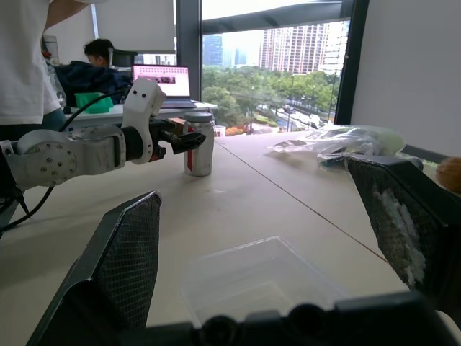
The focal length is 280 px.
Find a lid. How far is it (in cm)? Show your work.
Pixel: (194, 117)
Opposite edges: (184, 117), (213, 117)
Apparent span = 213 - 184 = 29 px
Physical span ≈ 4.8 cm
Distance from the camera = focal length * physical span / apparent span = 280 * 4.8 / 29 = 46.3 cm
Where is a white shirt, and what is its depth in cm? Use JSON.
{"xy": [27, 95], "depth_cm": 89.9}
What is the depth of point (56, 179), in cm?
32.2
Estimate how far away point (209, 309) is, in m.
0.227
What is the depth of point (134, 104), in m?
0.375
